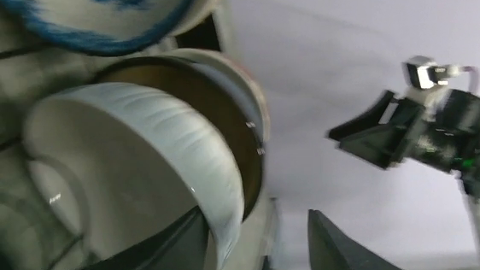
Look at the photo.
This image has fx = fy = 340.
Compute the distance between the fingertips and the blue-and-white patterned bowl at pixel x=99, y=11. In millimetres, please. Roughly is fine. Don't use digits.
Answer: one hundred sixty-three millimetres
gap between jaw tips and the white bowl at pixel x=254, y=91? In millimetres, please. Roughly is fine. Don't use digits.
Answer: one hundred twenty-two millimetres
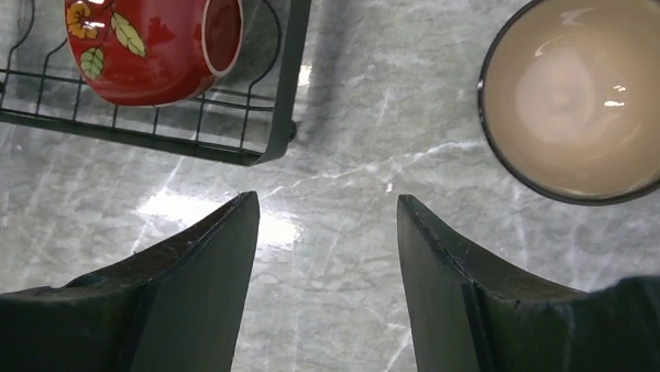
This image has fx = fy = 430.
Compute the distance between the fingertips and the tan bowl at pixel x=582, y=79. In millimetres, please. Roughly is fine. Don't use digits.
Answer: two hundred thirty-four millimetres
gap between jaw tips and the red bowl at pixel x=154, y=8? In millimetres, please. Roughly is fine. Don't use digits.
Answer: one hundred fifty-six millimetres
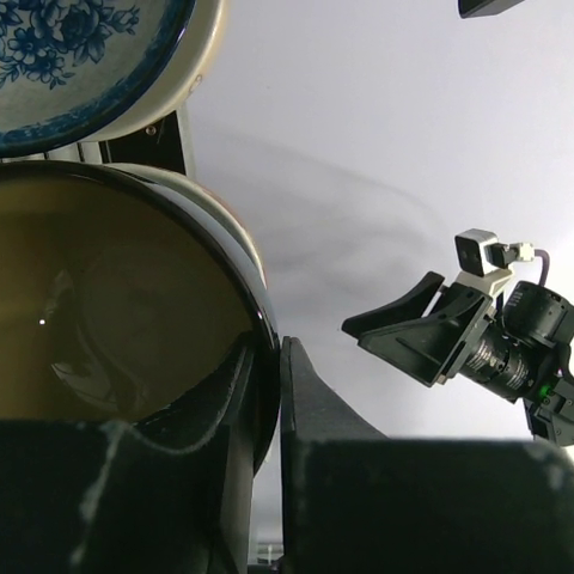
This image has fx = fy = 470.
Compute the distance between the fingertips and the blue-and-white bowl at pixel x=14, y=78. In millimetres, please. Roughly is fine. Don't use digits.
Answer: one hundred nineteen millimetres
